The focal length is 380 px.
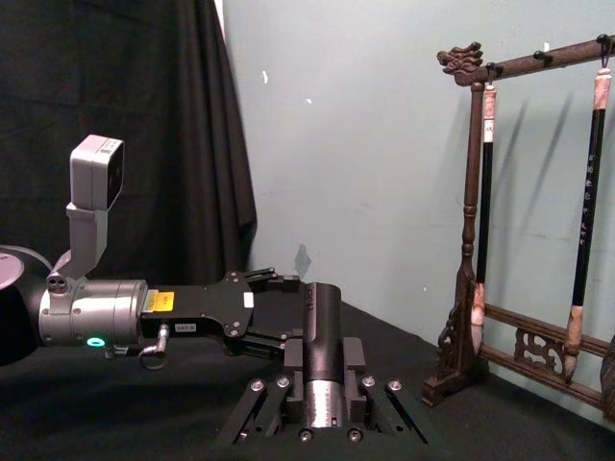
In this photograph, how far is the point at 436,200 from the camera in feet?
1.633

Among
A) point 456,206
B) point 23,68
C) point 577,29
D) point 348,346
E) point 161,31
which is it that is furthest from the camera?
point 161,31

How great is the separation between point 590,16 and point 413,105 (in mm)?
208

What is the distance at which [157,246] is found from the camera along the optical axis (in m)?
0.941

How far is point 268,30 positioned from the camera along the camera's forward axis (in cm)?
81.8

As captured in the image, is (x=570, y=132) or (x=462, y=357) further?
(x=462, y=357)

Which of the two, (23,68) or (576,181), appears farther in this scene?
(23,68)

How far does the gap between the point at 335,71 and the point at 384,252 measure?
1.043 feet

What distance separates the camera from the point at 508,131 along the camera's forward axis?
0.403 meters

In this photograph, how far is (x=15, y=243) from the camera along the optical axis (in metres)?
0.767

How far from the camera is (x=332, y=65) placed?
0.649m

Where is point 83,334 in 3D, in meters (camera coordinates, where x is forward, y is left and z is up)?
(0.307, 0.182, -0.085)

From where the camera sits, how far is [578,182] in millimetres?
353

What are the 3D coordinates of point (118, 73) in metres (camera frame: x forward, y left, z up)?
(0.842, 0.418, 0.353)

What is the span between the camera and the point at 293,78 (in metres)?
0.757

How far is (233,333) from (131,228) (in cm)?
69.4

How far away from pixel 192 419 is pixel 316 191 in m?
0.467

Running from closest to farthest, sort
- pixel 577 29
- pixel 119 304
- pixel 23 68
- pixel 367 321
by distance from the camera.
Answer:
pixel 119 304, pixel 577 29, pixel 367 321, pixel 23 68

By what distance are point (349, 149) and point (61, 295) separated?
47.2 cm

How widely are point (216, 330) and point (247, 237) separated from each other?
0.722 meters

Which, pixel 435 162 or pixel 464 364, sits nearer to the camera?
pixel 464 364

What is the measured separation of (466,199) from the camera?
0.378 meters

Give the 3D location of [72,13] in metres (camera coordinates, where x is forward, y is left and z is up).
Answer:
(0.779, 0.483, 0.451)
